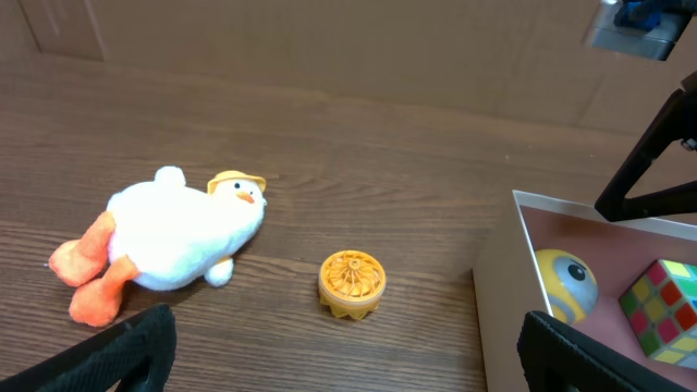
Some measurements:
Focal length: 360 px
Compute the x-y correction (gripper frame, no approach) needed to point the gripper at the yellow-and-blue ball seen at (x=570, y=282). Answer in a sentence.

The in-plane displacement from the gripper axis to the yellow-and-blue ball seen at (x=570, y=282) amounts to 0.158 m right and 0.093 m down.

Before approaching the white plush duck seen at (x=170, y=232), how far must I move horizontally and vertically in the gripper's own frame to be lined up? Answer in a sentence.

The alignment correction needed for the white plush duck seen at (x=170, y=232) in the end effector's frame is 0.119 m left and 0.053 m down.

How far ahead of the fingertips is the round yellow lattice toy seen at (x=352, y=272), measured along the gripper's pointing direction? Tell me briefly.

Still 0.150 m.

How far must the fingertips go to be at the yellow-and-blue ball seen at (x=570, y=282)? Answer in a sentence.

I'd put it at 0.224 m.

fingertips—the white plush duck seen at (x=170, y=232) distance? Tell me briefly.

0.184 m from the fingertips.

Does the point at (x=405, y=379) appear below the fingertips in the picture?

Yes.

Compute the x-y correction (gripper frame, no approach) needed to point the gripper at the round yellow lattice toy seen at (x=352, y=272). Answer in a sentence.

Move the gripper 0.002 m right and 0.101 m down.

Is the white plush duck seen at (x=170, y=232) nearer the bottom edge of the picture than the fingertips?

No.

